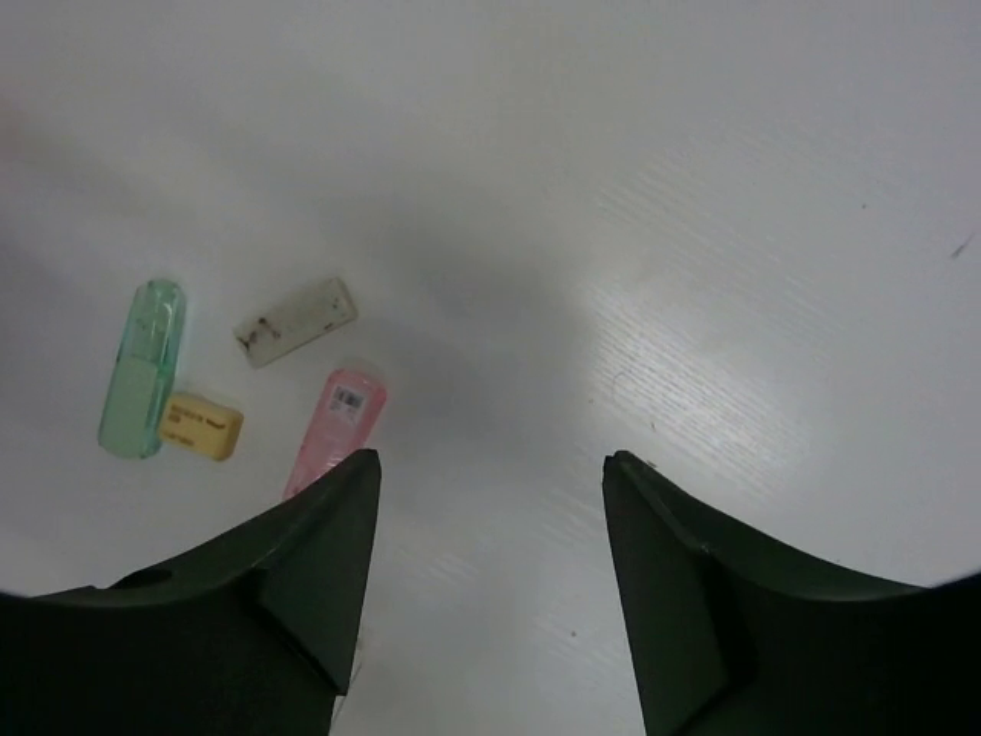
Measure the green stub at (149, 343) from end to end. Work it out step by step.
Real size ≈ 8.6 cm
Opposite edges: (125, 458), (163, 279)
Apparent size = sqrt((163 - 125)^2 + (458 - 279)^2) = 183 px
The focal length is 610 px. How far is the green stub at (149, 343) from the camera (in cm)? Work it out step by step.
Depth = focal length * real size / apparent size = 610 * 8.6 / 183 = 28.7 cm
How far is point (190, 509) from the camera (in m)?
0.292
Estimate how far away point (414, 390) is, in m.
0.279
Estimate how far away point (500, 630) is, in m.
0.291
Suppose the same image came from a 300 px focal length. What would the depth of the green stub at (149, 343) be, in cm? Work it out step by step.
Depth = focal length * real size / apparent size = 300 * 8.6 / 183 = 14.1 cm
